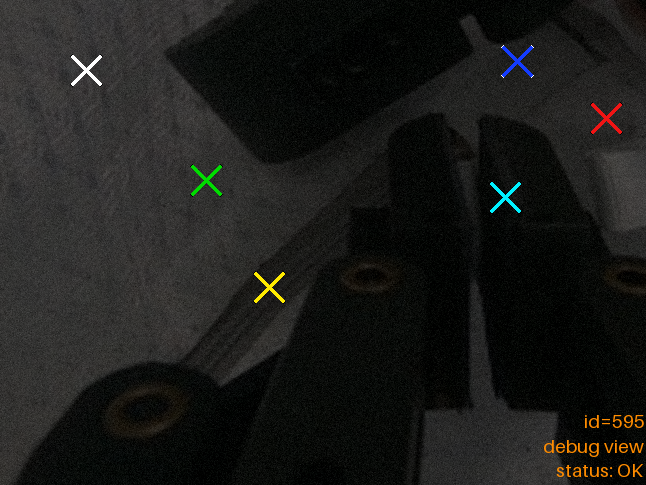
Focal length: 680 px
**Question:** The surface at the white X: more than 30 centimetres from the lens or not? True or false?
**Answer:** False.

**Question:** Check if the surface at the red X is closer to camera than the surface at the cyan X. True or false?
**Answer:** False.

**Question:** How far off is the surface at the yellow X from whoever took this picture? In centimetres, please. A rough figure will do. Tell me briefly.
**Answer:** 12 centimetres.

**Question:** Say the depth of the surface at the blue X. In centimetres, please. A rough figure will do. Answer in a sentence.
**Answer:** That's 13 centimetres.

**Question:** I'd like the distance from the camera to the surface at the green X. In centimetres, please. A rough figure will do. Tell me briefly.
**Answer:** Approximately 14 centimetres.

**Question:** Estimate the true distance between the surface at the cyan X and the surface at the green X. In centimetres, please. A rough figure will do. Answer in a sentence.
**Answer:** It's about 7 centimetres.

